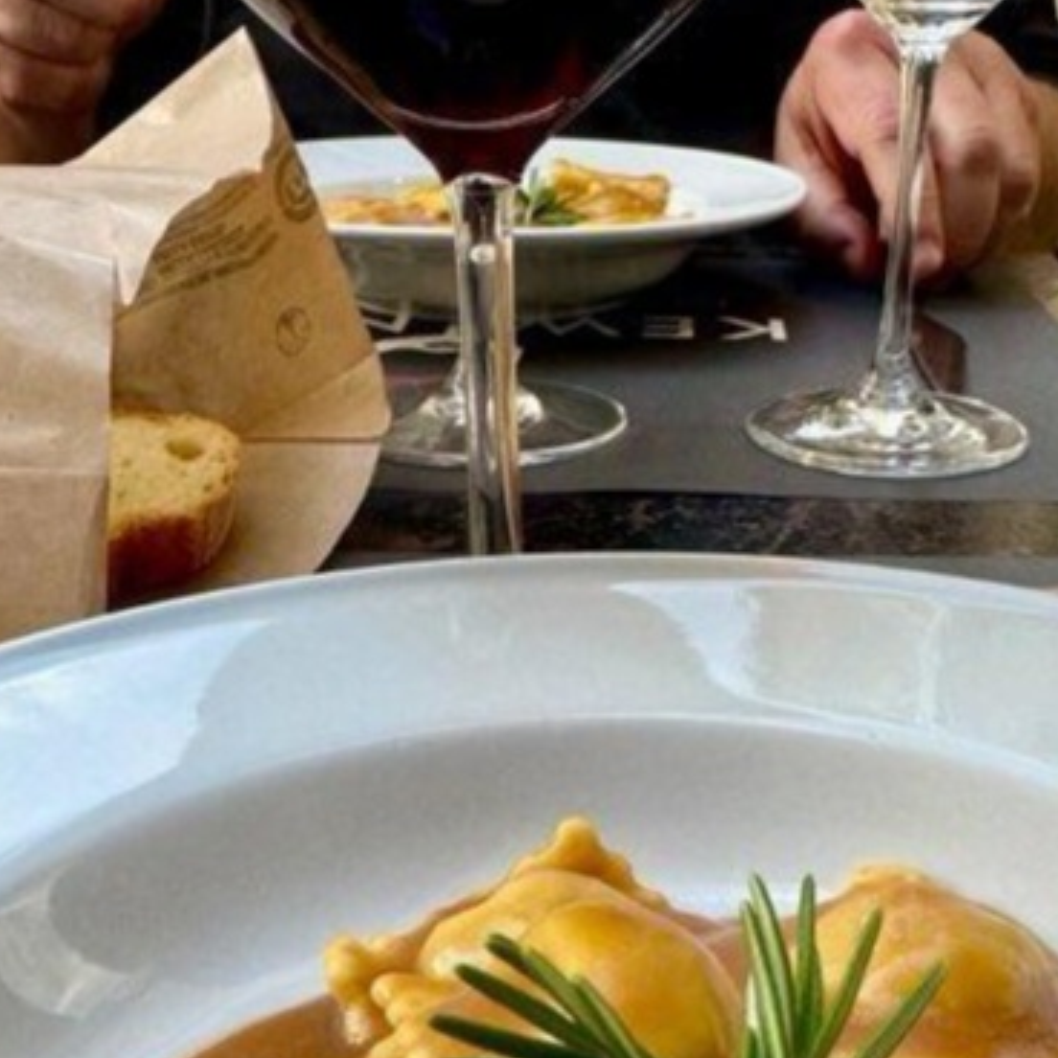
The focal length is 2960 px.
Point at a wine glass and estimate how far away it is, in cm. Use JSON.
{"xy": [533, 424], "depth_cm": 99.5}
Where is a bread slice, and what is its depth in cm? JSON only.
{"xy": [168, 498], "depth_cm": 88.6}
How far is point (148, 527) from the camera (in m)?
0.880
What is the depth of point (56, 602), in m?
0.829
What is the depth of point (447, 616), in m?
0.794
